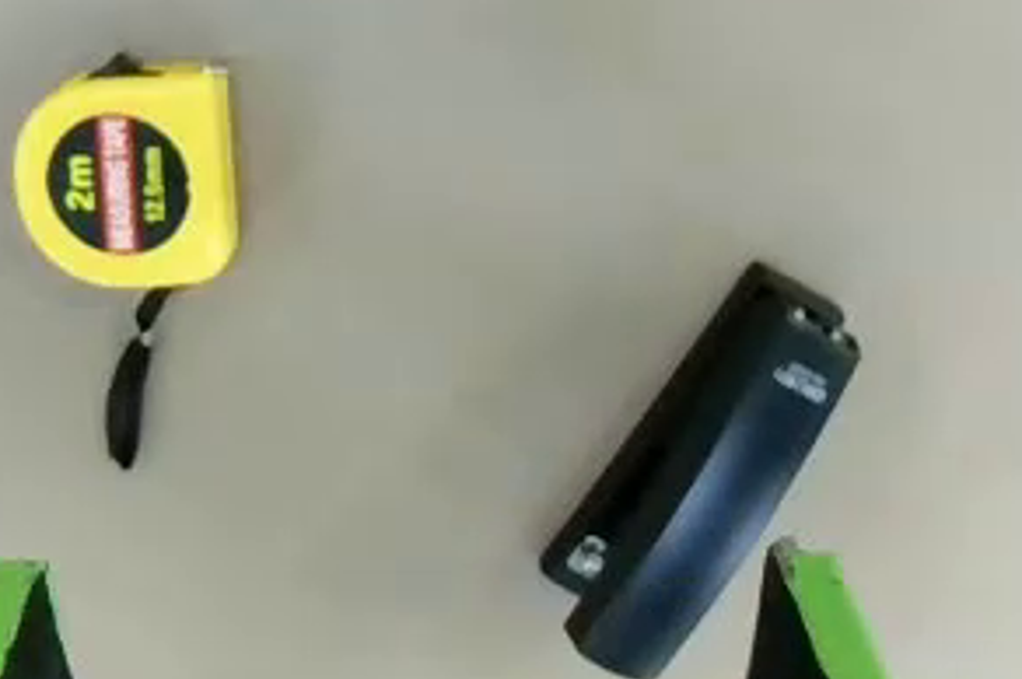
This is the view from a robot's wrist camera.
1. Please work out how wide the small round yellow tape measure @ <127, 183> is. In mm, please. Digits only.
60
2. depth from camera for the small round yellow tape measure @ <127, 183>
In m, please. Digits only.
0.33
